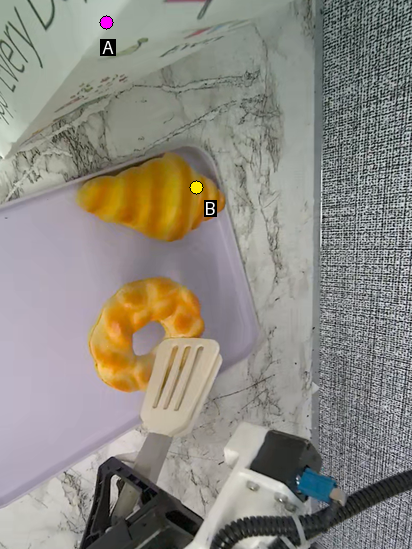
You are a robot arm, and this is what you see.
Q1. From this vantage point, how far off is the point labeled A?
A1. 0.142m.

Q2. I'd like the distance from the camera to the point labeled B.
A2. 0.371m.

